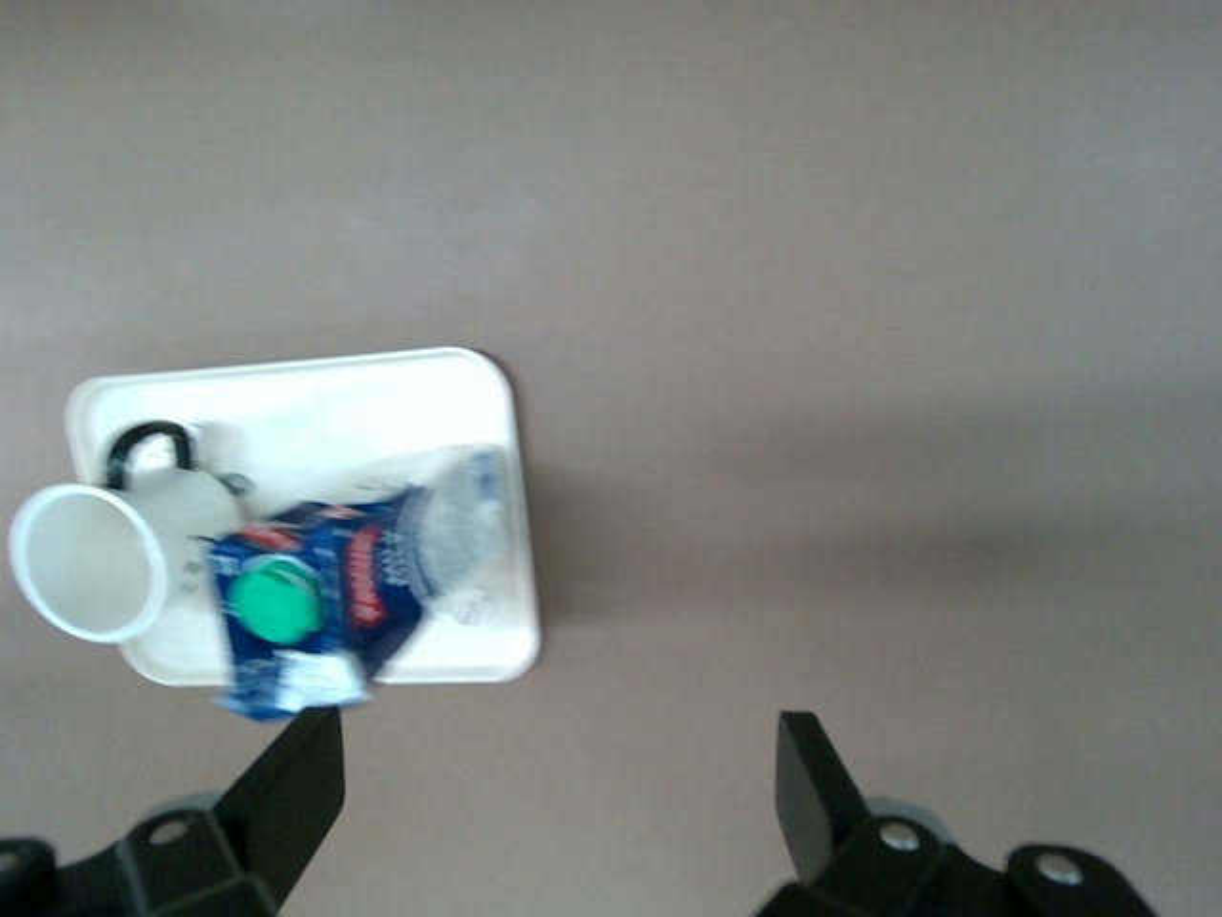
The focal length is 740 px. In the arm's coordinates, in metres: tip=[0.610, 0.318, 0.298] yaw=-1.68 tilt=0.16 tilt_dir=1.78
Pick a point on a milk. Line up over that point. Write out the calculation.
Milk: at (277, 600)
Spot straight below the gripper: (668, 476)
Gap right in the picture ≈ -0.135 m
Gap up in the picture ≈ -0.013 m
Picture right, in the arm's axes = (cos(yaw), sin(yaw)) = (cos(-1.68), sin(-1.68)) = (-0.109, -0.994)
Picture up, in the arm's axes = (-sin(yaw), cos(yaw)) = (0.994, -0.109)
Move = gap right · picture right + gap up · picture up = -0.135 · (-0.109, -0.994) + (-0.013) · (0.994, -0.109) = (0.002, 0.136) m
New position = tip + move = (0.610, 0.318) + (0.002, 0.136) = (0.612, 0.454) m
Length of the move = √(0.002² + 0.136²) = 0.136 m
Lined up before moving (within 0.02 m)? 0.136 ≥ 0.02, so no
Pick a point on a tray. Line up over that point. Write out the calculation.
Tray: at (468, 409)
Spot straight below the gripper: (668, 476)
Gap right in the picture ≈ -0.123 m
Gap up in the picture ≈ 0.043 m
Picture right, in the arm's axes = (cos(yaw), sin(yaw)) = (cos(-1.68), sin(-1.68)) = (-0.109, -0.994)
Picture up, in the arm's axes = (-sin(yaw), cos(yaw)) = (0.994, -0.109)
Move = gap right · picture right + gap up · picture up = -0.123 · (-0.109, -0.994) + 0.043 · (0.994, -0.109) = (0.056, 0.118) m
New position = tip + move = (0.610, 0.318) + (0.056, 0.118) = (0.666, 0.436) m
Length of the move = √(0.056² + 0.118²) = 0.131 m
Lined up before moving (within 0.02 m)? 0.131 ≥ 0.02, so no
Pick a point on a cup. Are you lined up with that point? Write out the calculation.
Cup: at (96, 554)
Spot straight below the gripper: (668, 476)
Gap right in the picture ≈ -0.358 m
Gap up in the picture ≈ -0.045 m
Picture right, in the arm's axes = (cos(yaw), sin(yaw)) = (cos(-1.68), sin(-1.68)) = (-0.109, -0.994)
Picture up, in the arm's axes = (-sin(yaw), cos(yaw)) = (0.994, -0.109)
Move = gap right · picture right + gap up · picture up = -0.358 · (-0.109, -0.994) + (-0.045) · (0.994, -0.109) = (-0.006, 0.361) m
New position = tip + move = (0.610, 0.318) + (-0.006, 0.361) = (0.604, 0.679) m
Length of the move = √((-0.006)² + 0.361²) = 0.361 m
Lined up (within 0.02 m)? 0.361 ≥ 0.02, so no
